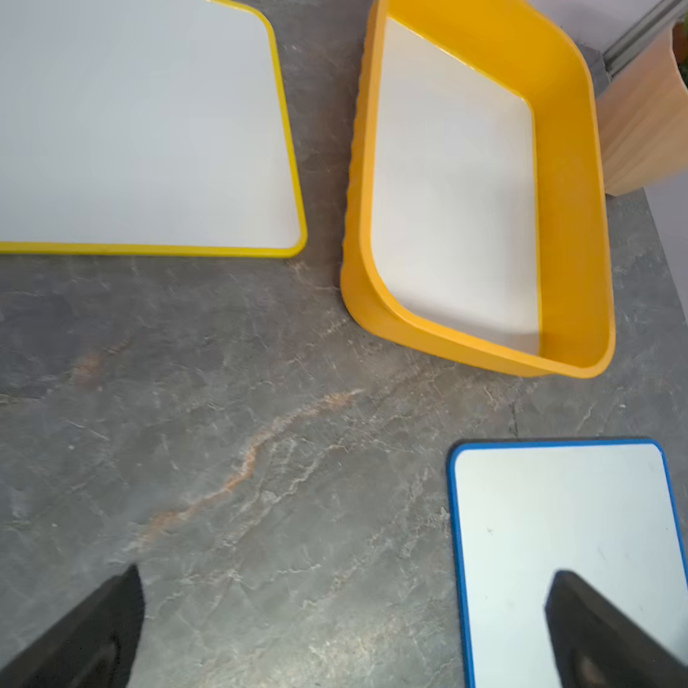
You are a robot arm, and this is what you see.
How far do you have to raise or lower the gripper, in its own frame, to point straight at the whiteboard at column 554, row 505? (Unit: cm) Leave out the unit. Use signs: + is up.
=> -19.0
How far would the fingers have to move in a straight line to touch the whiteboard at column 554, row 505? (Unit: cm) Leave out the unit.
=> 35.4
